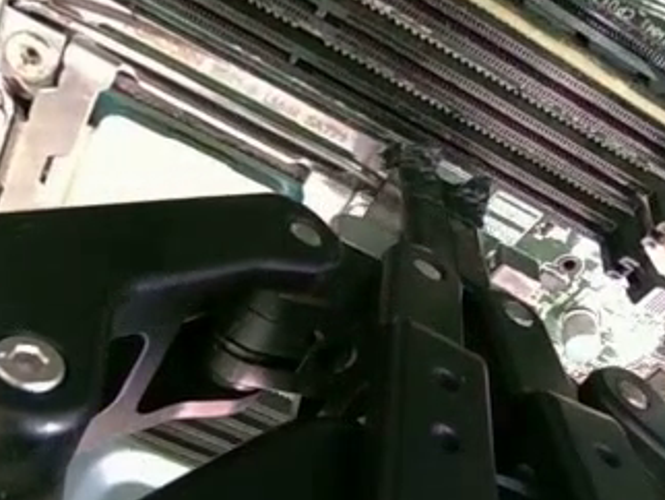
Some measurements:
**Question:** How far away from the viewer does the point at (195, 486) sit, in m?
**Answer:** 0.073 meters

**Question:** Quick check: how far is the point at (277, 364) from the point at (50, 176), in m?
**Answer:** 0.078 meters

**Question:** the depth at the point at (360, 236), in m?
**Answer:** 0.129 meters

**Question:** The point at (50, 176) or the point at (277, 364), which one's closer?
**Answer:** the point at (277, 364)

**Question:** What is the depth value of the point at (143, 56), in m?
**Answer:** 0.148 meters

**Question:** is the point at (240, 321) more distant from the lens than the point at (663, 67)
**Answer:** nope

